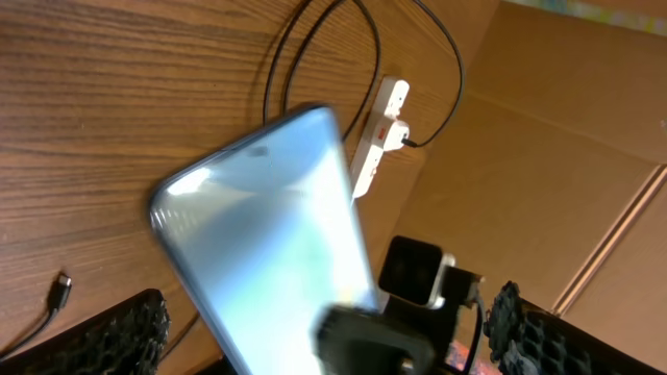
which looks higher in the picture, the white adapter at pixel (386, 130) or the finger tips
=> The white adapter at pixel (386, 130).
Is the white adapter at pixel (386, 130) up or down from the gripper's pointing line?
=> Down.
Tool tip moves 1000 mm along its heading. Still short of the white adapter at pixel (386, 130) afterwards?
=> No.
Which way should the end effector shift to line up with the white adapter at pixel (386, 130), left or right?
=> Right.
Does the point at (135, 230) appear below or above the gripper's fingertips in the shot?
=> Above.
